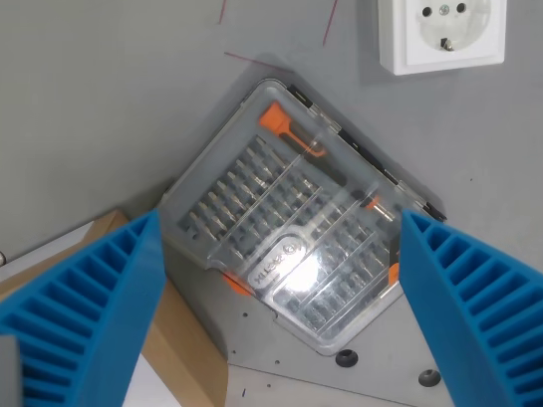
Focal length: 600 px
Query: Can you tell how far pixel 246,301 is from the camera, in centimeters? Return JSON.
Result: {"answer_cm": 45.6}
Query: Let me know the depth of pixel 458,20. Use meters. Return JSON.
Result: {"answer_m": 0.343}
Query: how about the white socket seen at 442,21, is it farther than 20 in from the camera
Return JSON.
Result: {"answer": false}
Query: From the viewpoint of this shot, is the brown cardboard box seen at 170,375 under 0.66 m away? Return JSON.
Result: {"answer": true}
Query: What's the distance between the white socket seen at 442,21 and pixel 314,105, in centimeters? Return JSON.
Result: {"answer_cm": 9.0}
